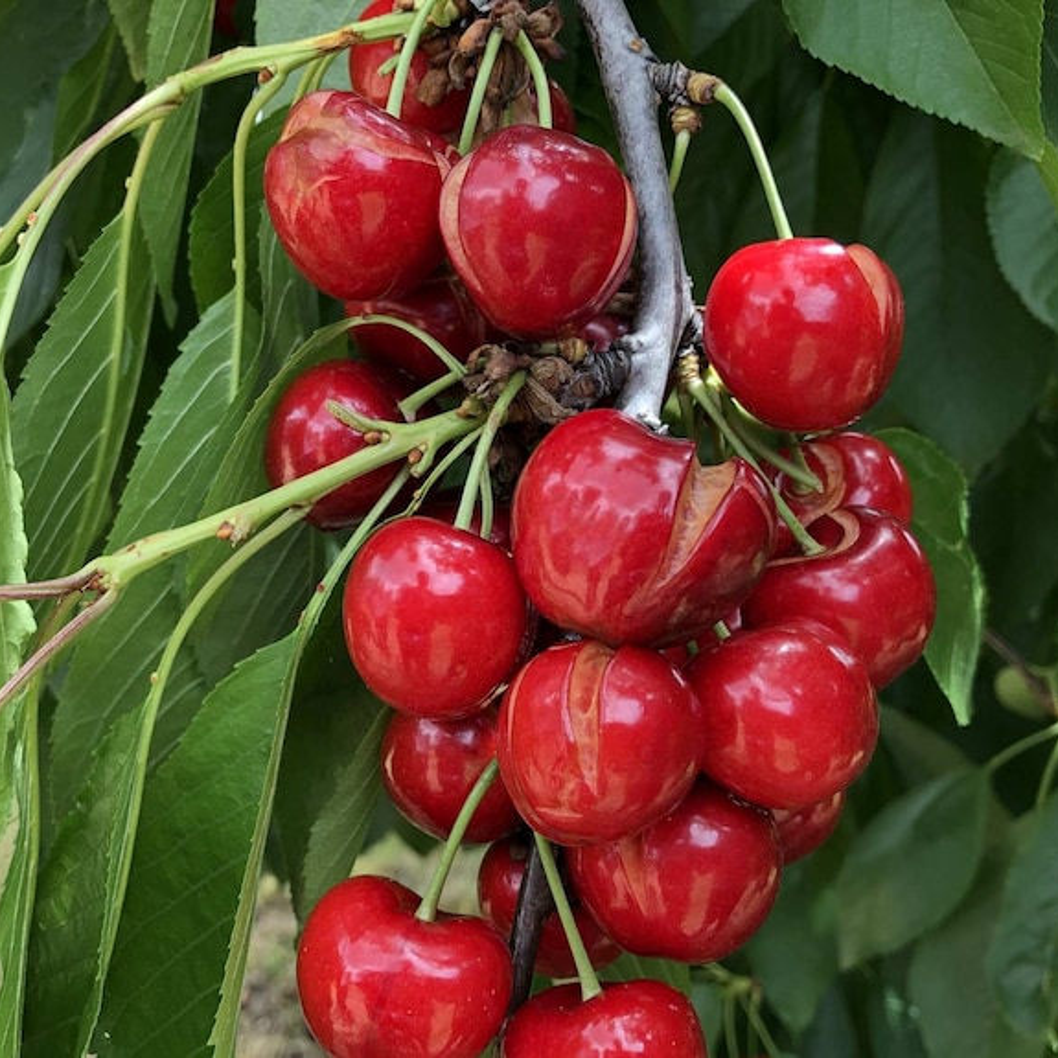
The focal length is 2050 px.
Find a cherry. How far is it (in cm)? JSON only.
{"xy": [637, 532], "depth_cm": 21.6}
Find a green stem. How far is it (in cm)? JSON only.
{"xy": [567, 920], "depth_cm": 23.0}
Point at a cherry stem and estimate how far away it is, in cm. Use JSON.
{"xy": [744, 451], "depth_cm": 23.4}
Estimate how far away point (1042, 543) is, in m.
0.510
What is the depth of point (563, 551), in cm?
21.8
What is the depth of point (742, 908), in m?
0.229
